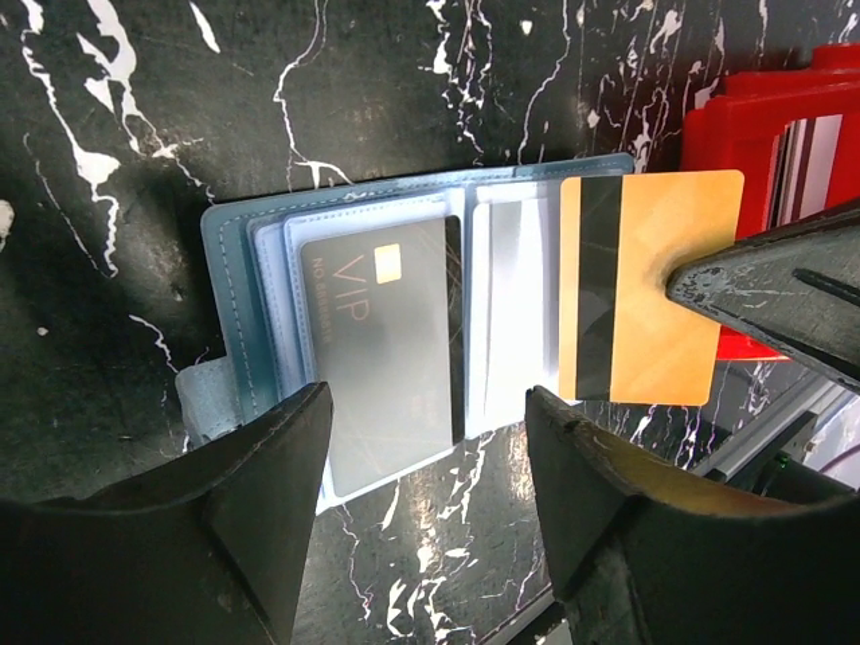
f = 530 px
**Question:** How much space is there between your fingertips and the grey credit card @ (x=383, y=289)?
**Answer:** Approx. 1.3 in.

